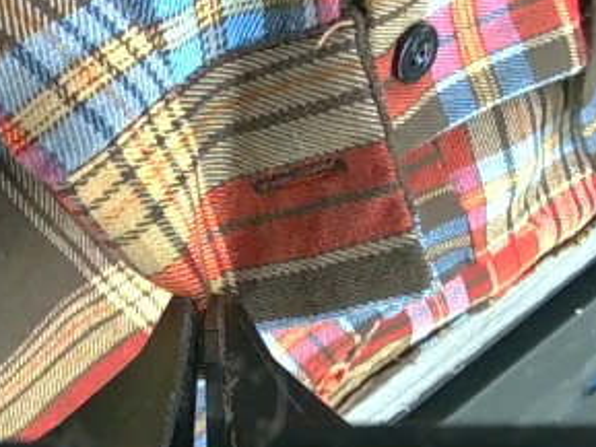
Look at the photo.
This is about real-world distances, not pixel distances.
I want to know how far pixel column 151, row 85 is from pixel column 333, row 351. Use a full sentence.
The distance of pixel column 151, row 85 from pixel column 333, row 351 is about 13 centimeters.
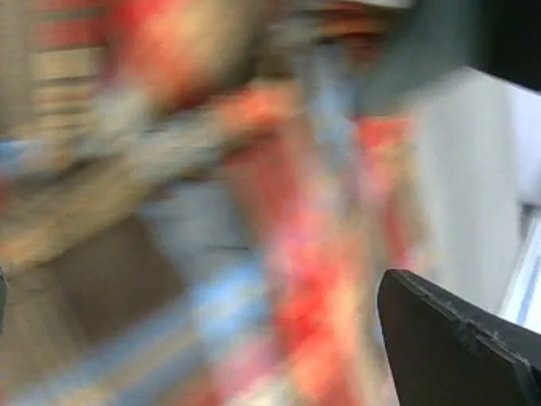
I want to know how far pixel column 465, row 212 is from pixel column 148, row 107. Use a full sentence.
The distance of pixel column 465, row 212 from pixel column 148, row 107 is about 41 centimeters.
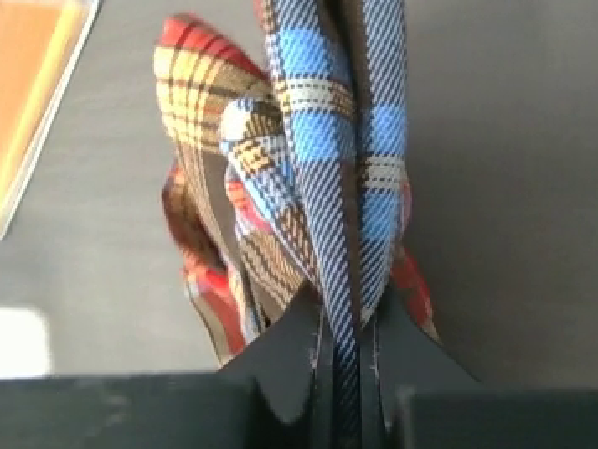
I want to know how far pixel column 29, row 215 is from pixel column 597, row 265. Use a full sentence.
The distance of pixel column 29, row 215 from pixel column 597, row 265 is about 49 centimeters.
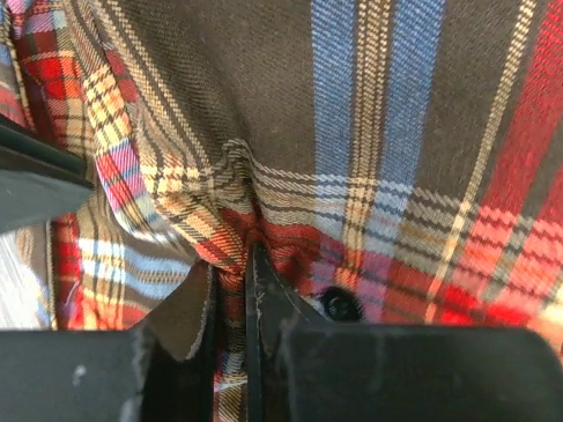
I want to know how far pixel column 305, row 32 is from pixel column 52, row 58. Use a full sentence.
The distance of pixel column 305, row 32 from pixel column 52, row 58 is about 10 centimeters.
